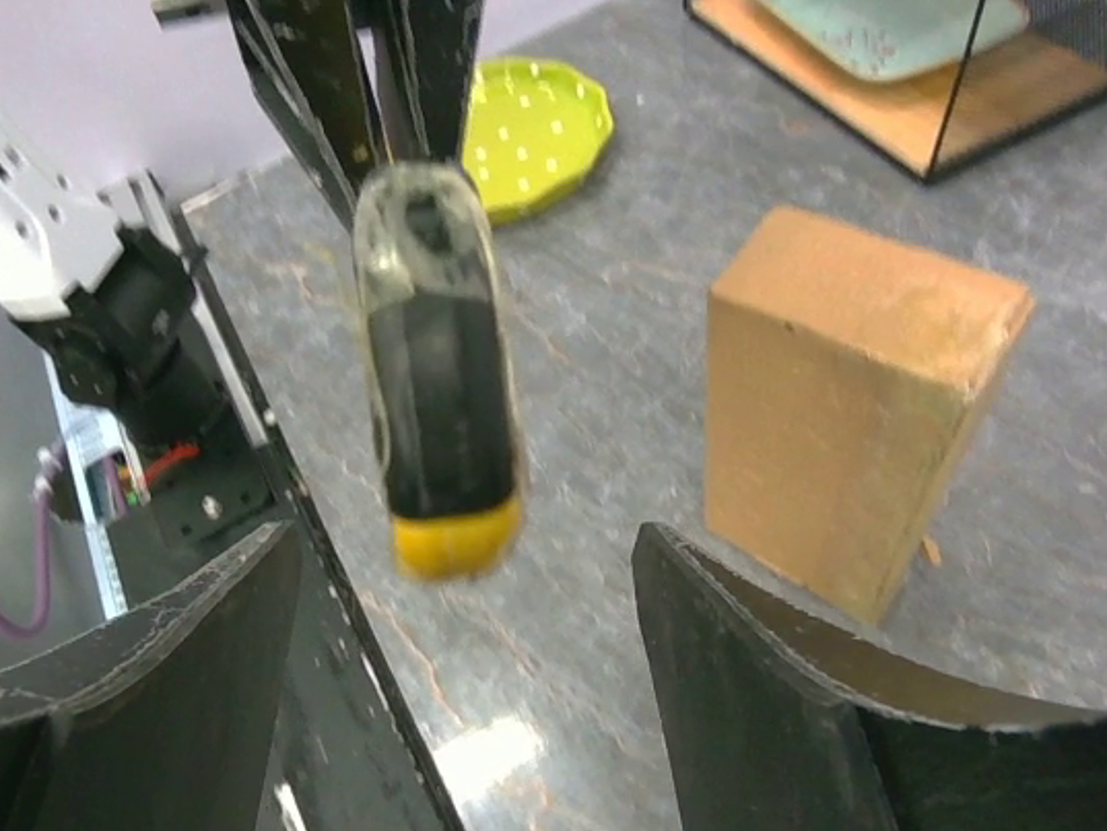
Question: Would the box at pixel [862, 345] be on the right or left hand side of a person facing the camera head-on?
Answer: Left

Question: If you stood in front of the camera looking at it, would the box at pixel [862, 345] be on your left?
Answer: Yes

